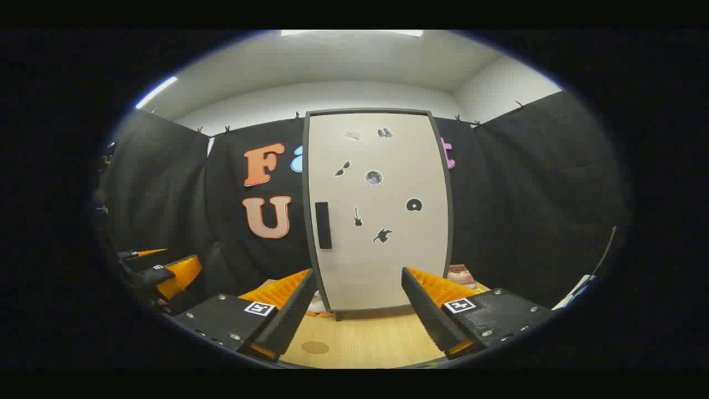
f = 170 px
Where along the depth axis is pixel [390, 92], counting from the camera, in centimetres? Leave out the unit. -> 98
Estimate the distance from the camera to pixel [251, 144]. (Unit: centimetres) Leave out the unit. -> 82
If I drew a straight line from pixel [251, 144] to pixel [417, 305], how long would it be, in centimetres? Leave out the unit. -> 116
Which is at less depth: pixel [447, 194] or pixel [336, 106]? -> pixel [447, 194]
Could you tell me how far apart pixel [336, 106] and pixel [277, 274] really are, in centimetres? Leave out the unit. -> 142
What's the distance to pixel [277, 274] from the camera position, in centimetres? Leave out the unit. -> 98
